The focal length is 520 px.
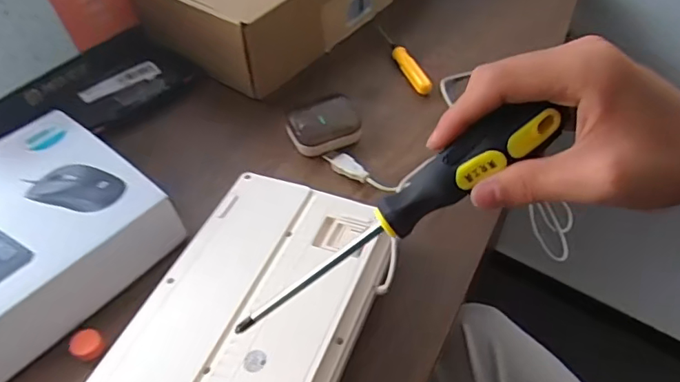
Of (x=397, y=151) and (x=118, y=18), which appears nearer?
(x=397, y=151)

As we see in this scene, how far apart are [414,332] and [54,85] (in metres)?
0.421

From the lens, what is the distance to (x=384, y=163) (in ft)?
1.573

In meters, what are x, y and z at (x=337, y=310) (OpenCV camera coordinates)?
(-0.001, 0.076, 0.335)

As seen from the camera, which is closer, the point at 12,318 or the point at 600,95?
the point at 600,95

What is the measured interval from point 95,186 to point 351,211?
192 mm

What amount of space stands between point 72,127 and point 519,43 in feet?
1.702

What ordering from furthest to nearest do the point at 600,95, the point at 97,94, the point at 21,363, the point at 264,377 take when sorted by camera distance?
the point at 97,94
the point at 21,363
the point at 264,377
the point at 600,95

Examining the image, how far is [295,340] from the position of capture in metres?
0.326

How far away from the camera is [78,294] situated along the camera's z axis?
1.206 ft

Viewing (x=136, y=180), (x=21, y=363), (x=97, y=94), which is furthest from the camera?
(x=97, y=94)

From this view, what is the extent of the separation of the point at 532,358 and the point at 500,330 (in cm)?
4.3

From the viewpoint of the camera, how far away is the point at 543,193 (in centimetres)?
23.6

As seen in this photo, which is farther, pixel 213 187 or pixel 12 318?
pixel 213 187

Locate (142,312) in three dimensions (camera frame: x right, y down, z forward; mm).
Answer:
(-129, 80, 352)

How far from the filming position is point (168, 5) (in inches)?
20.64

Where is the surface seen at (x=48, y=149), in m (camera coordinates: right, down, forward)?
(-0.230, -0.033, 0.427)

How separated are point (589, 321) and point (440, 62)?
837mm

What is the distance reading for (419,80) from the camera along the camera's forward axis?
1.754 feet

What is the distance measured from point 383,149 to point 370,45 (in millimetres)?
169

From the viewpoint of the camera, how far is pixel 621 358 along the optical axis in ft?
3.688

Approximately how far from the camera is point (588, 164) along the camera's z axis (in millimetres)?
223

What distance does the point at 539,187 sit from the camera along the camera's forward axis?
0.235 m
